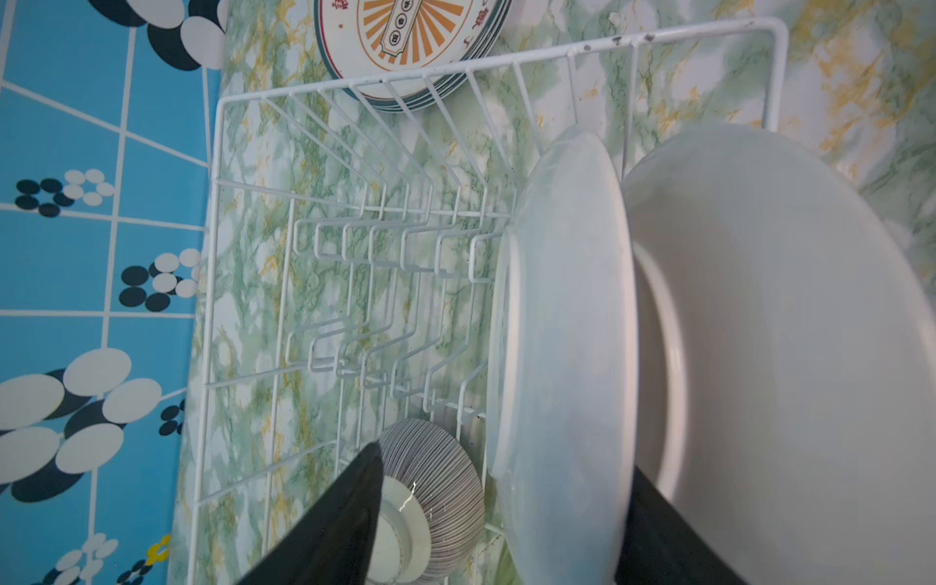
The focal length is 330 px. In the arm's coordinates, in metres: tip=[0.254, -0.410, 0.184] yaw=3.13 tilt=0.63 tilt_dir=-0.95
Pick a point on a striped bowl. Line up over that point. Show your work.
Striped bowl: at (445, 486)
Going straight down, the gripper lands at: (574, 348)
Error right in the picture ~ -0.082 m
Error up in the picture ~ -0.087 m
Picture right, in the arm's axes = (cos(yaw), sin(yaw)) = (cos(3.13), sin(3.13)) = (-1.000, 0.012)
Picture up, in the arm's axes = (-sin(yaw), cos(yaw)) = (-0.012, -1.000)
Move = error right * picture right + error up * picture up = -0.082 * (-1.000, 0.012) + (-0.087) * (-0.012, -1.000) = (0.083, 0.086) m
New position = tip + move = (0.254, -0.410) + (0.083, 0.086) = (0.337, -0.324) m
Distance to move = sqrt(0.083**2 + 0.086**2) = 0.120 m
Lined up before the move (within 0.02 m)? 0.120 >= 0.02, so no
